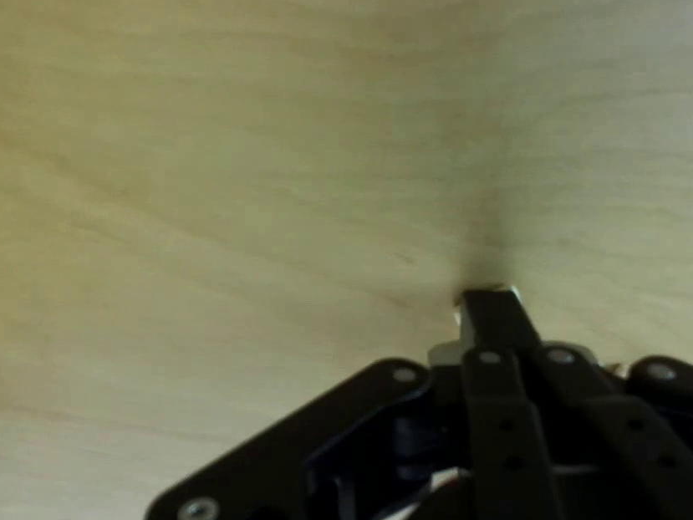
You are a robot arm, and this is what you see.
- closer to camera: pixel <657, 451> or pixel <18, 68>?
- pixel <657, 451>
- At what distance from the camera does pixel <40, 342> appear?
- 17.4 cm
- Say which is more distant from the camera: pixel <209, 507> or pixel <15, 328>.
- pixel <15, 328>
